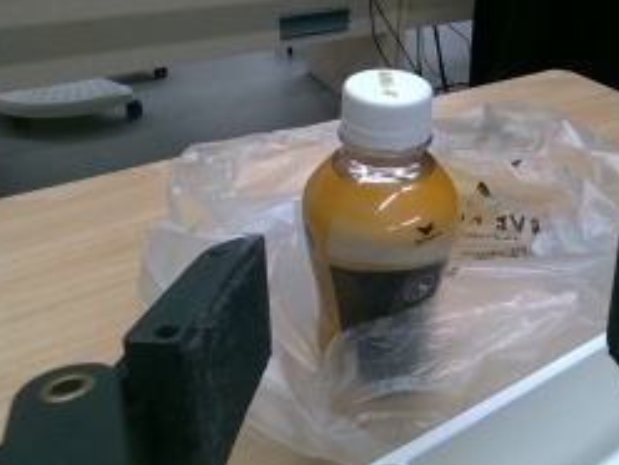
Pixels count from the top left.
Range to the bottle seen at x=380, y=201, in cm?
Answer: 18.0 cm
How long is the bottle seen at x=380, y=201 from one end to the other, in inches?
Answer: 3.3 in
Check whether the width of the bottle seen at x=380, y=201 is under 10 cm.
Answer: yes
